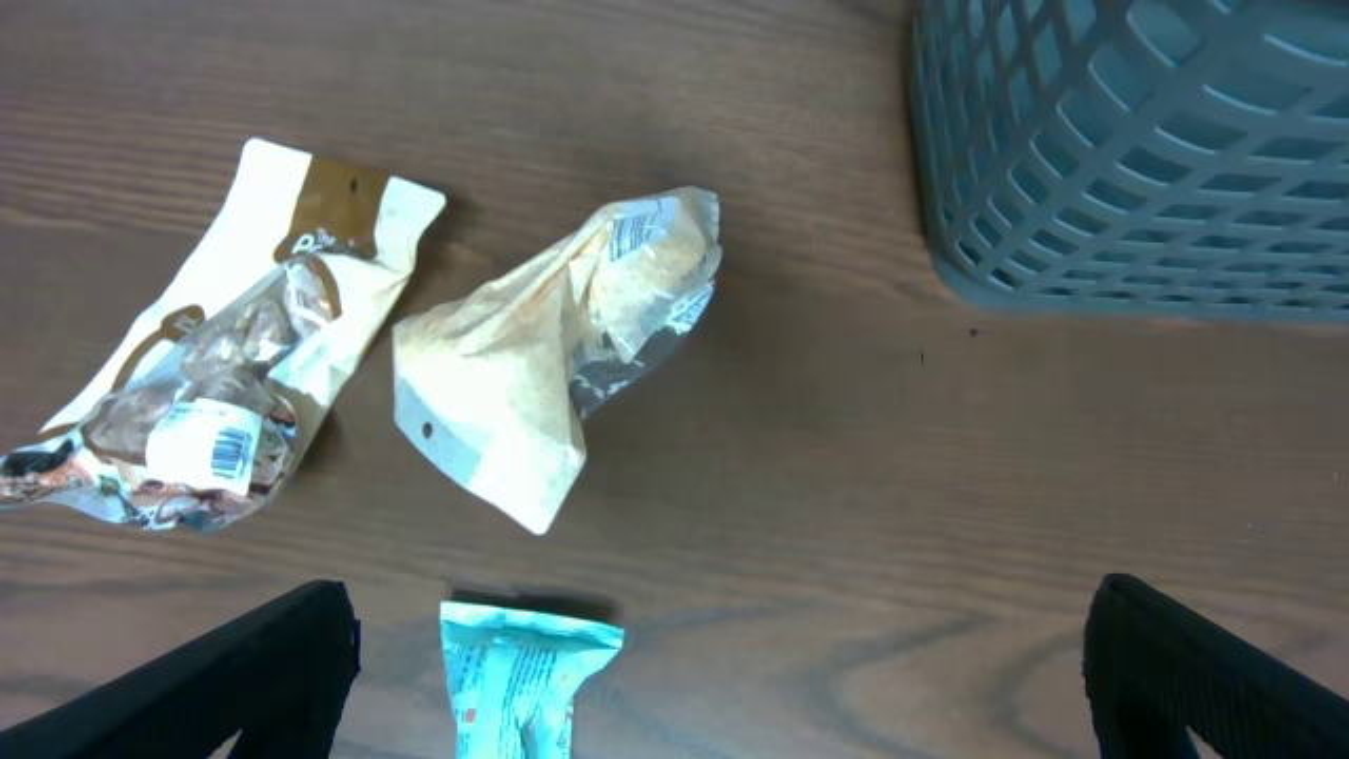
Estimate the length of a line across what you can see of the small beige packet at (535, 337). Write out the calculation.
Actual span ~ 16.9 cm
Opposite edges: (442, 468), (634, 201)
Span in the image = sqrt((634 - 442)**2 + (468 - 201)**2) = 329 px
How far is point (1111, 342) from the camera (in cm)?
41.5
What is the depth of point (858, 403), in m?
0.388
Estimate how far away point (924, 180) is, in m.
0.418
